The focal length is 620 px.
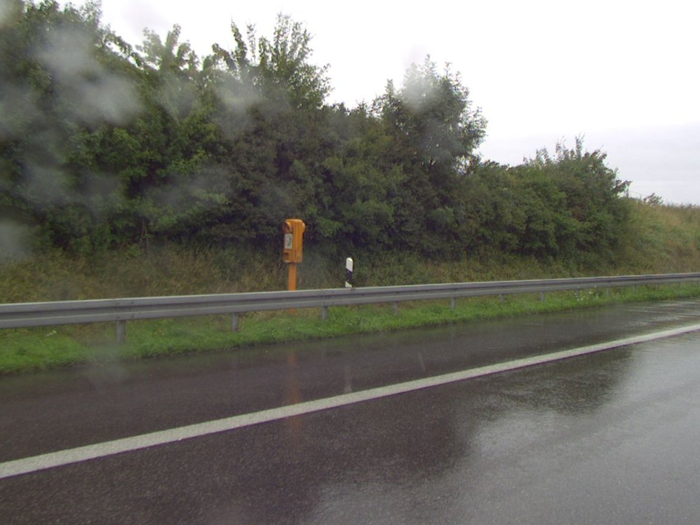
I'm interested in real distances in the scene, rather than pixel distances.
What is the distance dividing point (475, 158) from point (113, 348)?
15403 mm

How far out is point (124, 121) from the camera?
13.6m

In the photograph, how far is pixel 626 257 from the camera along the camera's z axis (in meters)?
29.1

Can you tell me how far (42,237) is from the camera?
11990 mm

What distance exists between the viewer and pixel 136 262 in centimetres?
1336

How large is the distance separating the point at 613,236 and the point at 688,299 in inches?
240

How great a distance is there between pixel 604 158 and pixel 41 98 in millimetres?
24212

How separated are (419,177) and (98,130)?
33.6 ft

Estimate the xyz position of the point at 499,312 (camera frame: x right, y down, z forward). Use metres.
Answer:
(3.44, 1.10, 14.67)

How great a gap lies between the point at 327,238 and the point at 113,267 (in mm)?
5856

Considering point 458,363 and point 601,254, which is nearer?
point 458,363

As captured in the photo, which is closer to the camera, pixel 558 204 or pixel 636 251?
pixel 558 204

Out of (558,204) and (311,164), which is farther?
(558,204)

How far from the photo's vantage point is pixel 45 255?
12122mm

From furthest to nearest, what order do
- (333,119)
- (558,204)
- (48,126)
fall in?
(558,204)
(333,119)
(48,126)

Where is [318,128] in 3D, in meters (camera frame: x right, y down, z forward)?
(-0.85, -3.38, 16.04)

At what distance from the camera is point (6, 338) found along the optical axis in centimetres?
971

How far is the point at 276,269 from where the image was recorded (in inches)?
616

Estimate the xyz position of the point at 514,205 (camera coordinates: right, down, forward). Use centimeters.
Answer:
(571, -193, 2204)

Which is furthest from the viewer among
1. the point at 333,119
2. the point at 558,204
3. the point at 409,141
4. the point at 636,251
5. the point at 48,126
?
the point at 636,251

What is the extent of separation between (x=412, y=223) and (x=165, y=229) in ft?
25.7

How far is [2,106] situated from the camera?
37.7ft

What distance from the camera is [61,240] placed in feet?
41.9
